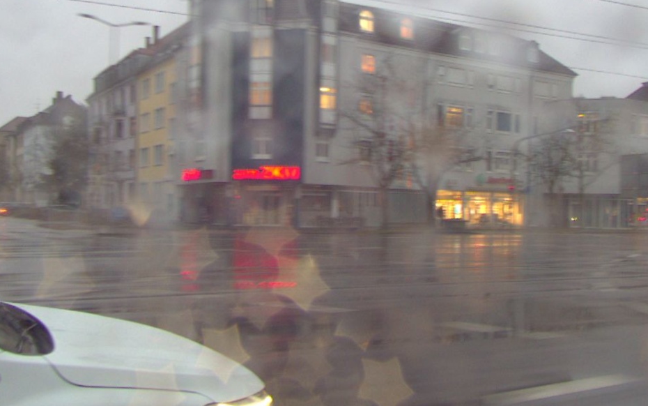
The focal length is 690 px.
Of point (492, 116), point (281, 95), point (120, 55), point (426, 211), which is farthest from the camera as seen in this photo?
point (492, 116)

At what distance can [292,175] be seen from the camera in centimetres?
4700

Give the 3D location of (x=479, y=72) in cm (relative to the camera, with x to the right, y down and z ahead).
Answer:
(1320, -1067, 5942)

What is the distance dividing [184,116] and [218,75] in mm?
6445

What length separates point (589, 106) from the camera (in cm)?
6108

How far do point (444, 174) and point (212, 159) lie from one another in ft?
65.5

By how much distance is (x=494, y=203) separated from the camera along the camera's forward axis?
199 feet

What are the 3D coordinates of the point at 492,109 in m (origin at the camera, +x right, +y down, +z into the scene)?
(14.46, -7.79, 60.24)

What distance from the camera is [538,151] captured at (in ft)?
207

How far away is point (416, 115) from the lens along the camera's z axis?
55.6 meters

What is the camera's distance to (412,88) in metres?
55.3

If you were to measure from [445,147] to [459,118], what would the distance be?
2751 millimetres

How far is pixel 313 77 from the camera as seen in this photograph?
4888 centimetres

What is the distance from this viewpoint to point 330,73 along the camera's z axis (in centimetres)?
4907

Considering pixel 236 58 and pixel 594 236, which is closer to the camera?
pixel 594 236

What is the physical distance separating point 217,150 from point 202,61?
21.6 feet

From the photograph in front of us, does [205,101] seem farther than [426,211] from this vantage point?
No

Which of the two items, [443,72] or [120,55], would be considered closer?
[120,55]

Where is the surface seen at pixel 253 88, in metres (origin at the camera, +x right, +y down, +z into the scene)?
(-4.96, -7.66, 47.38)

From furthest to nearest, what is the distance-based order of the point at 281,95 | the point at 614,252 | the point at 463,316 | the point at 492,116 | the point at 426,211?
1. the point at 492,116
2. the point at 426,211
3. the point at 281,95
4. the point at 614,252
5. the point at 463,316

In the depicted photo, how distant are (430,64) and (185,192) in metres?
22.5

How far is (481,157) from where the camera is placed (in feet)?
195

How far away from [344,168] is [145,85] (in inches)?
965
